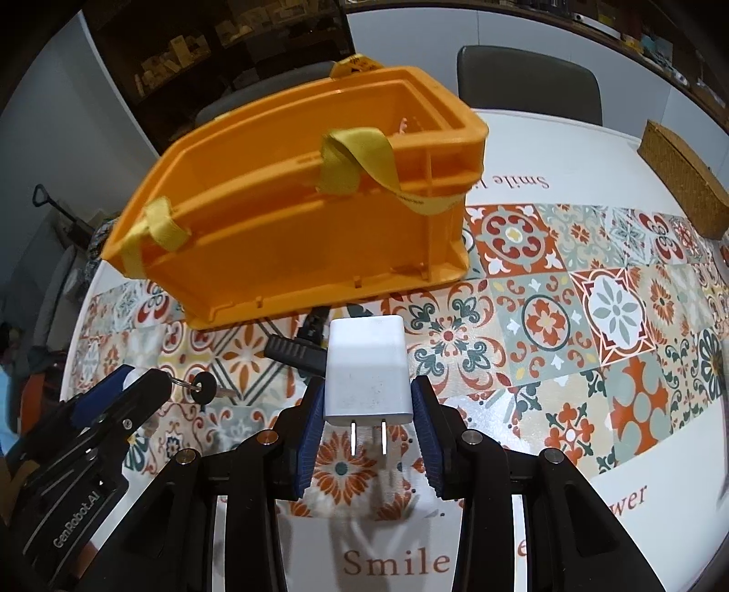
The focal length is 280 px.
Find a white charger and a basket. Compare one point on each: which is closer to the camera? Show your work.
White charger: at (368, 377), depth: about 11.0 cm
Basket: at (228, 222), depth: about 15.5 cm
Compare the depths: 11.0 < 15.5
Answer: white charger
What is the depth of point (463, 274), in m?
0.231
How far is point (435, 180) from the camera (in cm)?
14.4
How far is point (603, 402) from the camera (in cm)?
17.0
